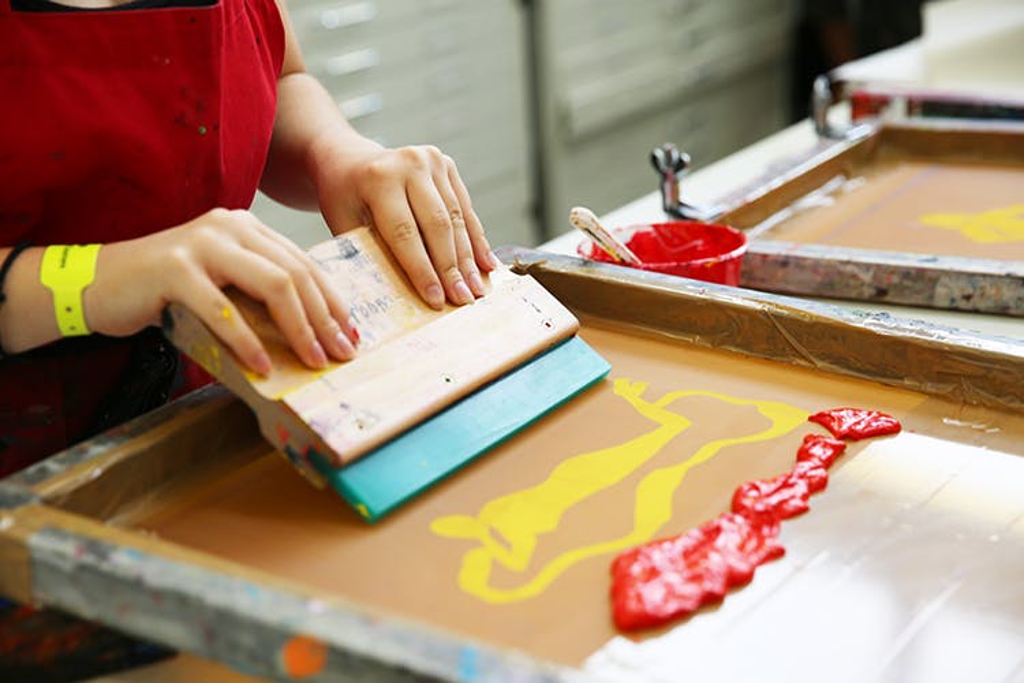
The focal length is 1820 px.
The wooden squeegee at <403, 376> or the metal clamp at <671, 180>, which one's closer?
the wooden squeegee
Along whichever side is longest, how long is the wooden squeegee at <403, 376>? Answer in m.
about 0.27 m
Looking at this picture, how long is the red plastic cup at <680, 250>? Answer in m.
about 0.14 m
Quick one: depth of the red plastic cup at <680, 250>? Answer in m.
about 1.55 m
